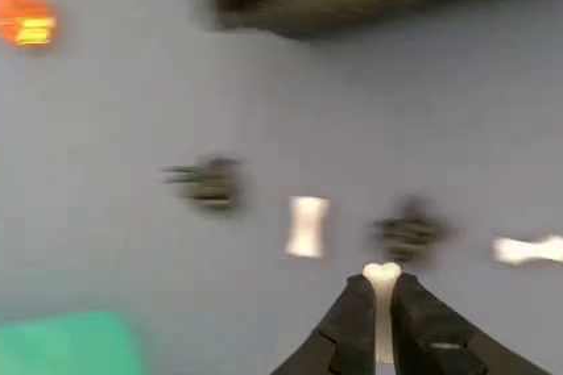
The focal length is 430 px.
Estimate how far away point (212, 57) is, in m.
0.183
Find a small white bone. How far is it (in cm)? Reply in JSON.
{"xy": [557, 248], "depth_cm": 16.3}
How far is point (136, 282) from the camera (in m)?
0.196
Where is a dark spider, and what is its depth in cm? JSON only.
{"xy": [207, 179], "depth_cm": 18.4}
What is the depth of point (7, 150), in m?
0.204
